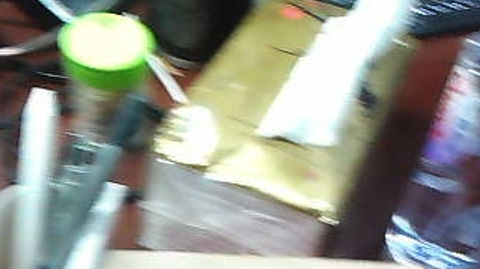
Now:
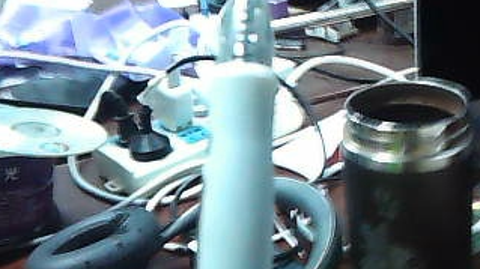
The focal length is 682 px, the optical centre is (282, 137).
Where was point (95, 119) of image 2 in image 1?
out of view
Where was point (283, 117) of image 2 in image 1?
out of view
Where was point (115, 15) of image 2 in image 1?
out of view
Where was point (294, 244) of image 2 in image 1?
out of view
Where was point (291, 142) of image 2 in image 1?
out of view
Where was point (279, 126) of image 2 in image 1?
out of view
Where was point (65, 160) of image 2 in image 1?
out of view
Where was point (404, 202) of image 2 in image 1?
out of view
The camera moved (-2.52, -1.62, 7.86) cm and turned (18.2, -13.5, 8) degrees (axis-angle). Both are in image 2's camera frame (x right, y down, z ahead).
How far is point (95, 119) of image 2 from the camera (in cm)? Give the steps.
Same point in image 1: out of view, so can't triangulate
Depth ≈ 77.9 cm
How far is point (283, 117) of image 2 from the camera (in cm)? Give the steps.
Same point in image 1: out of view, so can't triangulate
Depth ≈ 73.6 cm
